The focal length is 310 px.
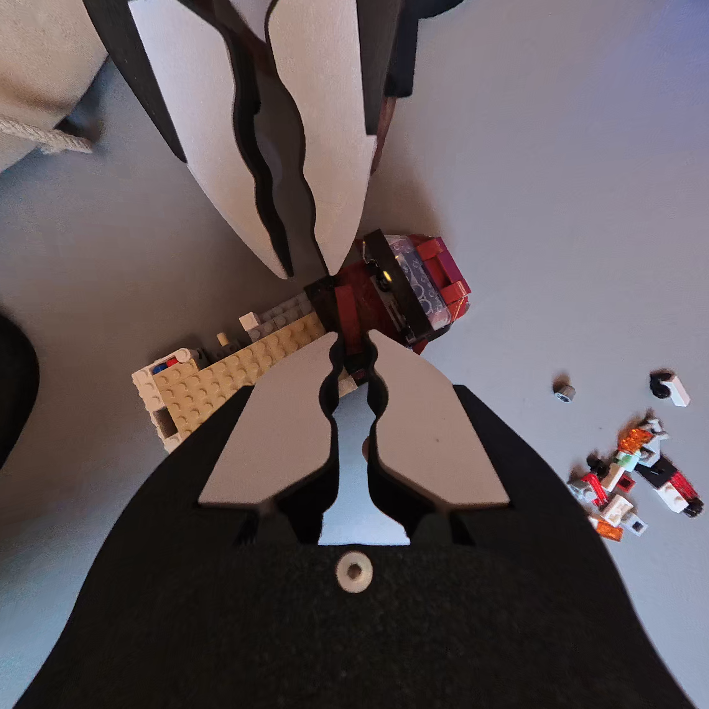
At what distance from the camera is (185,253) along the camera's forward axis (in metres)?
0.19

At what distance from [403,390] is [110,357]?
0.20 metres

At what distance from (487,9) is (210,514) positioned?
0.981ft

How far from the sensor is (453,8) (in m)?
0.19

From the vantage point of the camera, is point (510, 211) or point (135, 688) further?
point (510, 211)

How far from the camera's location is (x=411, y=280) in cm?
13.8

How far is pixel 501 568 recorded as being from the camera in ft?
0.16

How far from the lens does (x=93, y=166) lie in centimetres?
19.7

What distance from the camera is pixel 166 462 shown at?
0.07 meters

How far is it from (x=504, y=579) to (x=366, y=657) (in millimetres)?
24

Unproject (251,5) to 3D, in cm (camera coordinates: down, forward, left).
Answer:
(-14.8, 13.1, 4.4)

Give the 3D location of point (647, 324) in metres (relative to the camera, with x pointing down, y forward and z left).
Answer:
(-0.018, 0.182, -0.173)

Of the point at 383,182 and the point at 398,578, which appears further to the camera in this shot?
the point at 383,182

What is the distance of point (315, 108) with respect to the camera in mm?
100

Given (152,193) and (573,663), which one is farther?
(152,193)

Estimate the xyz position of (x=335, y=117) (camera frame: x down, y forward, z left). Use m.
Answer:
(-0.077, 0.101, 0.006)

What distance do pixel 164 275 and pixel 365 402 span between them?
0.486 ft

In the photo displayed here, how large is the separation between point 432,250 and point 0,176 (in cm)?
27.6

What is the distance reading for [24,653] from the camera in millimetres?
189

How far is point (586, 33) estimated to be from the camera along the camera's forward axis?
0.618 feet
